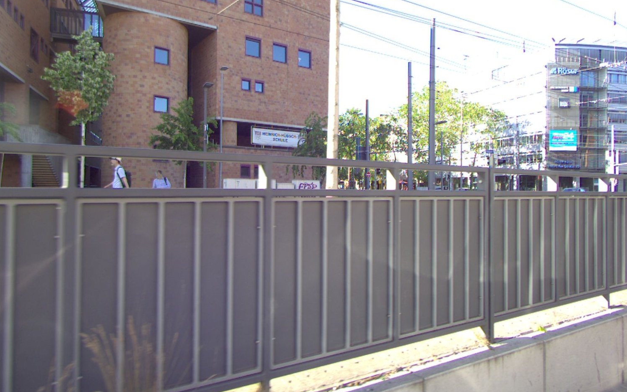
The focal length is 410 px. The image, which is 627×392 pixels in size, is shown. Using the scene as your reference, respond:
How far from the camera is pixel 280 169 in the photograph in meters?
34.3

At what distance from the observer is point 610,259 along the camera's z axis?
3280mm

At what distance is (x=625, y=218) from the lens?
3437 mm

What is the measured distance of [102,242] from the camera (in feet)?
31.2

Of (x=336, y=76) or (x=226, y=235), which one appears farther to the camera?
(x=226, y=235)

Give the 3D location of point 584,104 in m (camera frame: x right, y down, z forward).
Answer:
(45.17, -14.77, 70.97)

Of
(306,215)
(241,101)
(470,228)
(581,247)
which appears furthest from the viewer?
(241,101)

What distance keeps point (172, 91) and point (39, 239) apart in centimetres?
2150

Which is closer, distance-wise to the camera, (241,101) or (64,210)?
(64,210)

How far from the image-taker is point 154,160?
28.0 metres

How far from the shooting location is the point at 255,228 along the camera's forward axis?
12.2 metres

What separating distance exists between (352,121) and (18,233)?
65.9 metres

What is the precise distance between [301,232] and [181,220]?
11.0 ft

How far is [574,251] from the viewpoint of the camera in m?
3.03

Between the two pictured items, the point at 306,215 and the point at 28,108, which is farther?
the point at 28,108

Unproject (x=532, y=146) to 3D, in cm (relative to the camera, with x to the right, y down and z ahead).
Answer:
(3790, -829, 7346)

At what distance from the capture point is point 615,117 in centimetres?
7255

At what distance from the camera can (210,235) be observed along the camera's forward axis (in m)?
11.0

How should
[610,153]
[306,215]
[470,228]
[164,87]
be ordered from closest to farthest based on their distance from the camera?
[470,228]
[306,215]
[164,87]
[610,153]

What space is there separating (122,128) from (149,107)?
7.38 feet

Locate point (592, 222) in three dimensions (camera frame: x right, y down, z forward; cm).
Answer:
(205, 18, 317)

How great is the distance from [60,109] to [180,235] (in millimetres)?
41428

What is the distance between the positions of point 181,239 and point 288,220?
4.09m
